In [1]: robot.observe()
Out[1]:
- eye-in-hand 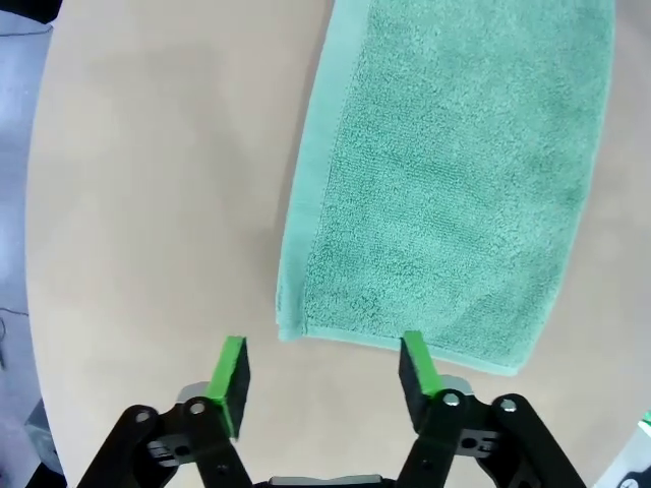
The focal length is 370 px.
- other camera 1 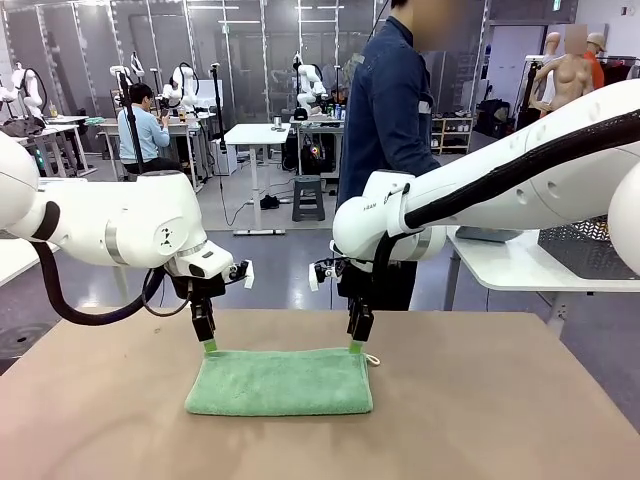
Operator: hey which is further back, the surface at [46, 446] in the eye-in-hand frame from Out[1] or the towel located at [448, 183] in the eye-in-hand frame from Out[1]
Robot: the surface at [46, 446] in the eye-in-hand frame from Out[1]
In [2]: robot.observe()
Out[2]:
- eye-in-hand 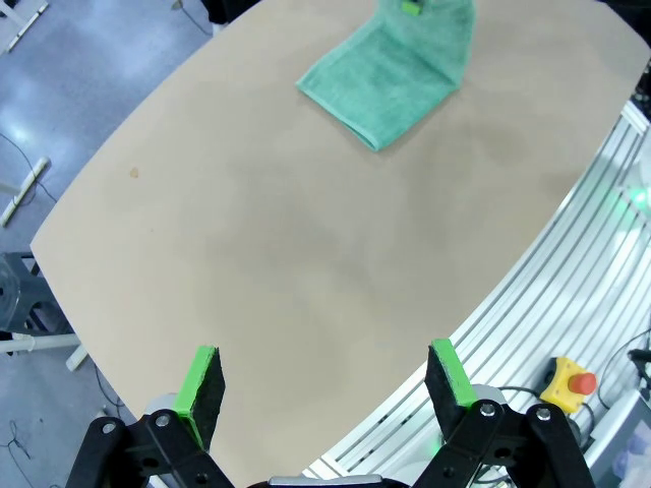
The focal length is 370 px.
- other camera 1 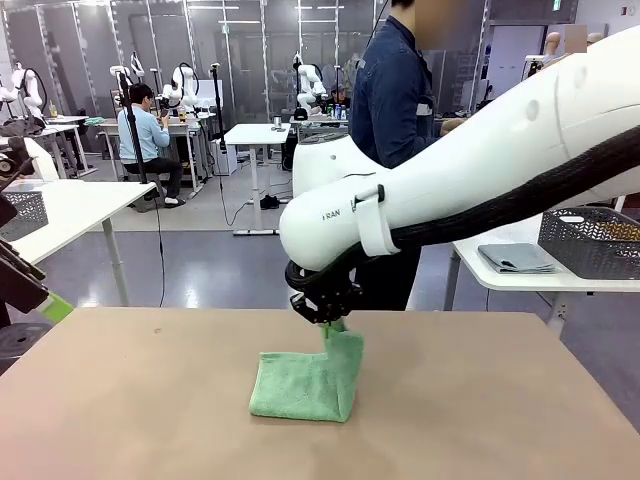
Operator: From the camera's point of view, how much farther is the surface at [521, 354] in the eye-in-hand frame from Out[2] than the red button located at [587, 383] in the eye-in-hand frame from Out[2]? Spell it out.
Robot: one hundred eighteen millimetres
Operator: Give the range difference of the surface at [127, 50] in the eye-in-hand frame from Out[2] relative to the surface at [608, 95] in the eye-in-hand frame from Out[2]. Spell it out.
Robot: one thousand one hundred fifty-five millimetres
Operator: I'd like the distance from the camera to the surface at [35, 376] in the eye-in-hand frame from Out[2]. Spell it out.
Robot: one thousand four hundred fifteen millimetres
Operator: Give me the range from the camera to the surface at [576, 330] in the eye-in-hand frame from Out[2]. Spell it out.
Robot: five hundred sixty millimetres
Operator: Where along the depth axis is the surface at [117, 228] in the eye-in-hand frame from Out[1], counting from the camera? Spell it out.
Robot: two hundred six millimetres
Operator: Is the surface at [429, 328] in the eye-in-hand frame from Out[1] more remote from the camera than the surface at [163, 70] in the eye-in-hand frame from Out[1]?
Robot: yep
